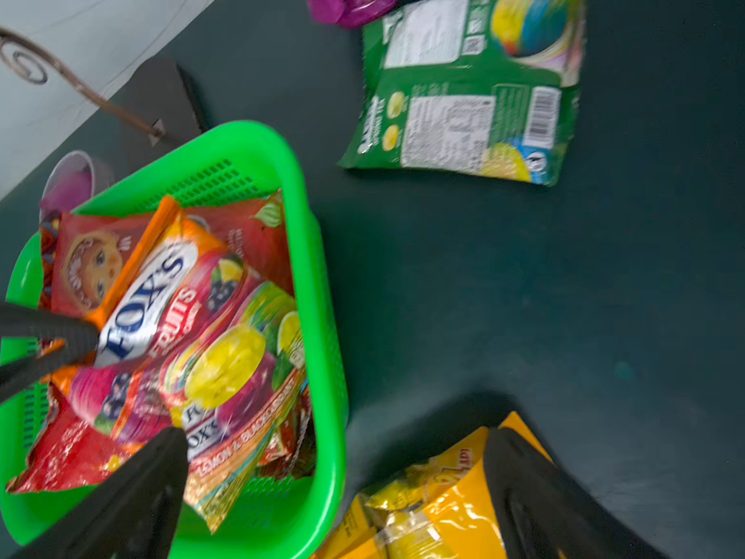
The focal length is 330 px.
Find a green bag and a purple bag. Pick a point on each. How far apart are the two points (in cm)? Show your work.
Green bag: at (472, 59), depth ~ 23.6 cm
Purple bag: at (347, 3), depth ~ 28.7 cm
Difference in the image plane ~ 11.7 cm
Depth difference = 28.7 - 23.6 = 5.1 cm
Straight-line distance = sqrt(difference in the image plane**2 + depth difference**2) = sqrt(11.7**2 + 5.1**2) = 12.8 cm
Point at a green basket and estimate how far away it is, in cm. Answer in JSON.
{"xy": [238, 162], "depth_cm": 25.8}
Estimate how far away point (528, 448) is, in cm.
8.4
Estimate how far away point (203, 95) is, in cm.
40.5
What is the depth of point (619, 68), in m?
0.220
